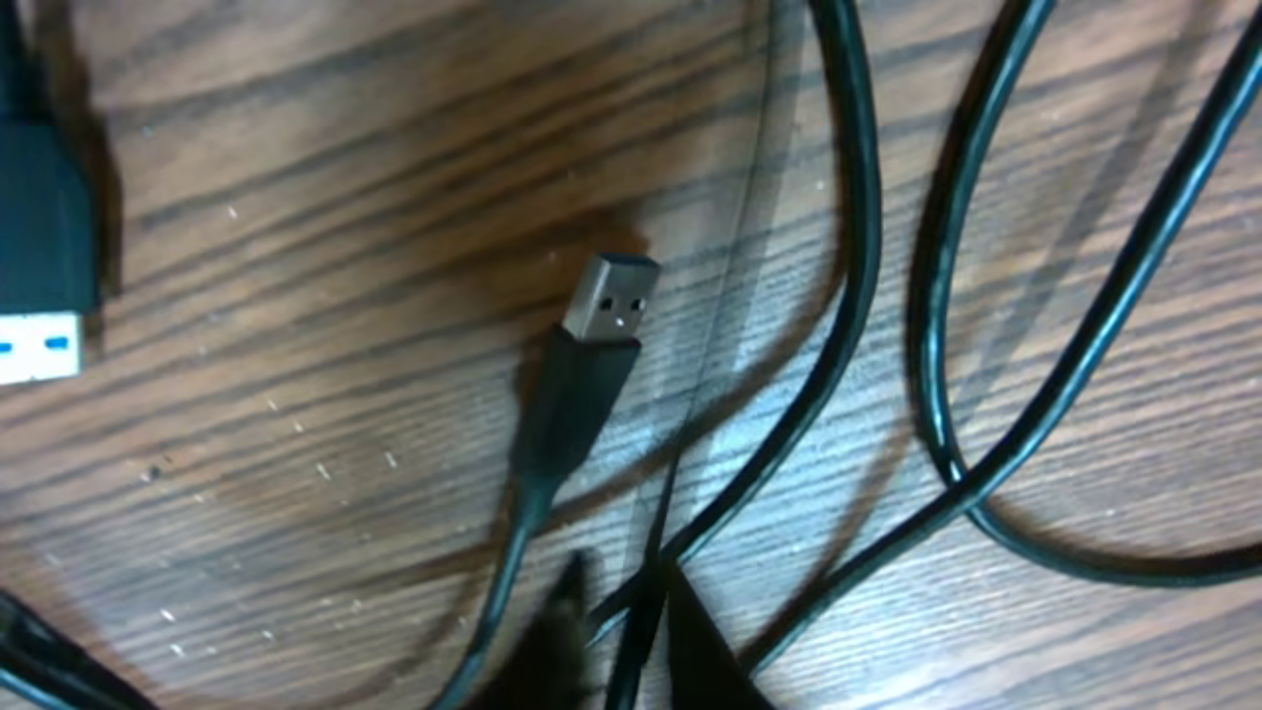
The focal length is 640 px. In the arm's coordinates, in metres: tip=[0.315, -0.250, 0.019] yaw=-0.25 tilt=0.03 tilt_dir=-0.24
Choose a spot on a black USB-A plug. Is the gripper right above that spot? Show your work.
Black USB-A plug: at (50, 296)
Spot straight below the gripper: (623, 479)
Error right in the image ≈ -0.081 m
Error up in the image ≈ 0.039 m
Image right, in the arm's axes = (cos(yaw), sin(yaw)) = (cos(-0.25), sin(-0.25)) = (0.969, -0.247)
Image up, in the arm's axes = (-sin(yaw), cos(yaw)) = (0.247, 0.969)
Move = error right × image right + error up × image up = -0.081 × (0.969, -0.247) + 0.039 × (0.247, 0.969) = (-0.069, 0.058) m
New position = tip + move = (0.315, -0.250) + (-0.069, 0.058) = (0.246, -0.192) m
Length of the move = √((-0.069)² + 0.058²) = 0.090 m
Lined up (within 0.02 m)? 0.090 ≥ 0.02, so no
